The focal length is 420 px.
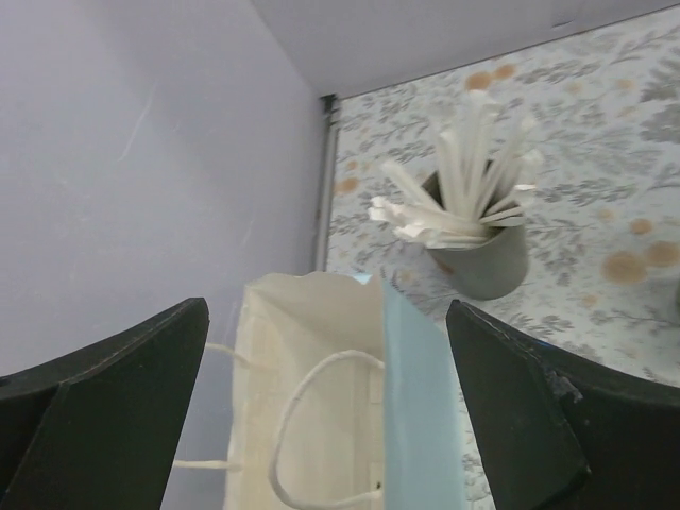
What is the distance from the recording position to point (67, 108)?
1.116 ft

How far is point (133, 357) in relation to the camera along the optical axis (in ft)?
0.31

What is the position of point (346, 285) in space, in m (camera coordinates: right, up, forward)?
(0.012, -0.020, 0.322)

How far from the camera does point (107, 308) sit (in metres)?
0.35

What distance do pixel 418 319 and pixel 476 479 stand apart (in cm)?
21.0

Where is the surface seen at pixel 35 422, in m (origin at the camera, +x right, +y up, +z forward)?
(-0.046, -0.025, 0.063)

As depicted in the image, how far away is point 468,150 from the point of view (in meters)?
0.41

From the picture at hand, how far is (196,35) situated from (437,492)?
1.807ft

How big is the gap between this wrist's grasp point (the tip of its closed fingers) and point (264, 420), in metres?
0.22

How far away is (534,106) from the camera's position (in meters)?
0.59

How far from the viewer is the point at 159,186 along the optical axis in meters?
0.42

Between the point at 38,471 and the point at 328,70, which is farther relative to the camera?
the point at 328,70

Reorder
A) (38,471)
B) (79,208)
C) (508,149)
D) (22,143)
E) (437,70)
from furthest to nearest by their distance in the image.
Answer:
(437,70), (508,149), (79,208), (22,143), (38,471)

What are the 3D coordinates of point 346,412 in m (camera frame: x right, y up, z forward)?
(0.018, -0.182, 0.492)

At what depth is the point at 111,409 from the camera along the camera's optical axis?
8.5cm

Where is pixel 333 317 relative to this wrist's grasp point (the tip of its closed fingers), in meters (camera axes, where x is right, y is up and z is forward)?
(0.003, -0.040, 0.265)

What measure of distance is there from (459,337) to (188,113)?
0.43 m

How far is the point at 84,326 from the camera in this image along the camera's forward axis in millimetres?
335

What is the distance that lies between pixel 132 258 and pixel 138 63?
0.646 feet

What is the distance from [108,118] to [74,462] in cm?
37.7

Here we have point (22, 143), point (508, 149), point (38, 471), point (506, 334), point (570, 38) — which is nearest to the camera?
point (38, 471)

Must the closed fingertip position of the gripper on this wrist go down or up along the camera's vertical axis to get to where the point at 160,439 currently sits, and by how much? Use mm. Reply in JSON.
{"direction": "down", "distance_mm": 30}

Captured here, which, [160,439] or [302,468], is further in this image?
[302,468]

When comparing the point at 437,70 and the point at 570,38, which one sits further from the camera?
the point at 437,70

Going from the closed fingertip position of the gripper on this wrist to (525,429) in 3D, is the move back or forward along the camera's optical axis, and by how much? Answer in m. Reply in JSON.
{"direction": "back", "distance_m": 0.058}

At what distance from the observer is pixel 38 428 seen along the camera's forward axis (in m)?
0.06
